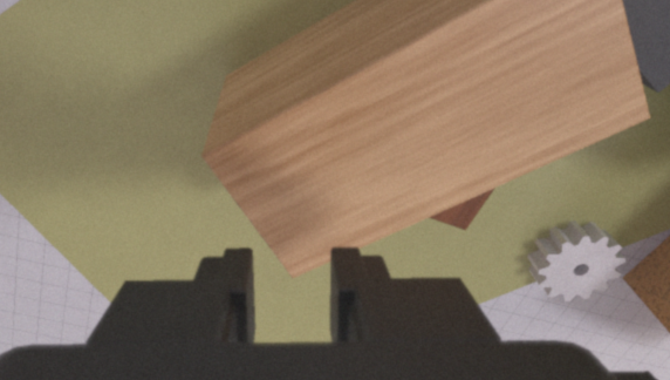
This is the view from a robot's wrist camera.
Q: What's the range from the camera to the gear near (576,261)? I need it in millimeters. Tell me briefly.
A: Along the camera's viewing axis, the gear near (576,261) is 248 millimeters out.
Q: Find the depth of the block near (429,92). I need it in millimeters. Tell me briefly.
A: The estimated depth of the block near (429,92) from the camera is 136 millimeters.
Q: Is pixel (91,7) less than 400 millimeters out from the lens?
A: Yes.
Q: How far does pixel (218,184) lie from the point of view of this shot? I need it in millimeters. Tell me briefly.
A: Pixel (218,184) sits 225 millimeters from the camera.
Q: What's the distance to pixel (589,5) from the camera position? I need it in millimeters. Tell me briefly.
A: The range from the camera to pixel (589,5) is 128 millimeters.
